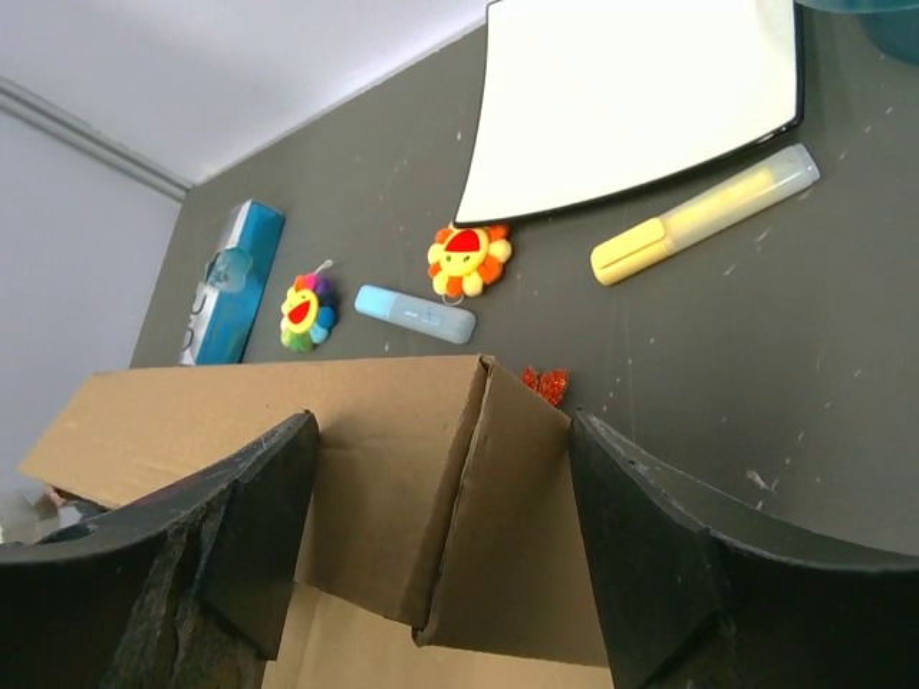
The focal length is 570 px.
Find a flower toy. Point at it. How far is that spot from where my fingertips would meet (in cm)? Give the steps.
Where the fingertips would meet: pixel (445, 425), depth ~ 14.9 cm
Flower toy: pixel (467, 259), depth ~ 38.3 cm
Forward = object depth - fingertip depth = 38.3 - 14.9 = 23.4 cm
Right of the fingertips ~ 0.9 cm
Down from the fingertips ~ -8.1 cm
Straight-line distance = sqrt(forward**2 + right**2 + down**2) = sqrt(23.4**2 + 0.9**2 + (-8.1)**2) = 24.8 cm
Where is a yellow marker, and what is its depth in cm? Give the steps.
Position in the image: (786, 172)
Opposite edges: (694, 199), (712, 235)
Apparent size = sqrt((712 - 694)**2 + (235 - 199)**2) = 40 px
Physical size ~ 2.1 cm
Depth = focal length * physical size / apparent size = 570 * 2.1 / 40 = 29.9 cm
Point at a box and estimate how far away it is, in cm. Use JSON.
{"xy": [441, 524], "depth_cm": 11.6}
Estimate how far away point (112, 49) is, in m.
0.629
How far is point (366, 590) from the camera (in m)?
0.114
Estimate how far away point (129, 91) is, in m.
0.691
